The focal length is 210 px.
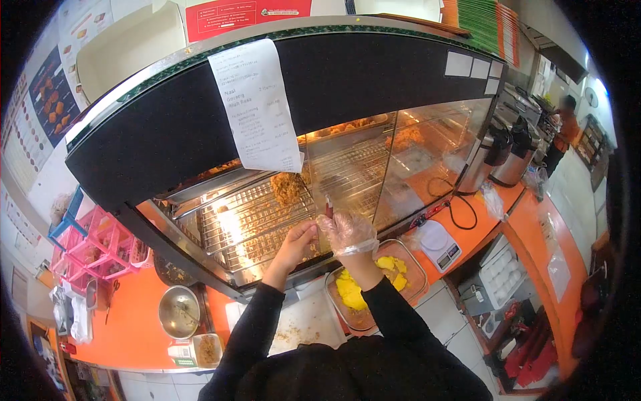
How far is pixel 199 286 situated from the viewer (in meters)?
0.656

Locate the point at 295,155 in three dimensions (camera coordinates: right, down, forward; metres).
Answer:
(-0.012, -0.043, 0.197)

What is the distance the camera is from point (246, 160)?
0.178 metres

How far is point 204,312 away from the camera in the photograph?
577 mm

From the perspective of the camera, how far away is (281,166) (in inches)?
7.80

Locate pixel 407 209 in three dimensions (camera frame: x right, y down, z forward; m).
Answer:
(0.335, 0.034, 0.631)

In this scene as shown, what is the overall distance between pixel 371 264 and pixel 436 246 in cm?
45.7

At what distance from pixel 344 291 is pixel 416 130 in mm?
545

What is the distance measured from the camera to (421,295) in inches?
21.69

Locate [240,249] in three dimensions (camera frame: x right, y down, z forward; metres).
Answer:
(-0.206, 0.154, 0.591)

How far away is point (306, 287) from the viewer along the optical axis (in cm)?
60.4

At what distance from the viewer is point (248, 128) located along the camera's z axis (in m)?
0.155

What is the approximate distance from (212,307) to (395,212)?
70.7 cm

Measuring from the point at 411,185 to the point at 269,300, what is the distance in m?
0.656

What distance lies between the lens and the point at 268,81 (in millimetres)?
147

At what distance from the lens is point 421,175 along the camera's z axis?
72.0 centimetres

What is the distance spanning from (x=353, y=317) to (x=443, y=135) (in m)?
0.706
